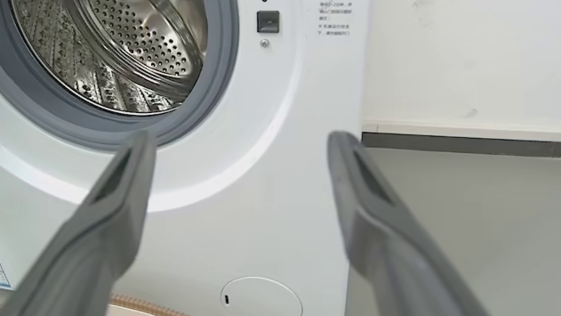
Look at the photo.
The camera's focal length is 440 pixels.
### Is it point <95, 76> or point <89, 244> that's closer to the camera?
Point <89, 244>

### What's the z-distance of point <326, 303> from the camera?
62 cm

### Of point <283, 89> and point <94, 303>, which is a longer way from the camera?
Point <283, 89>

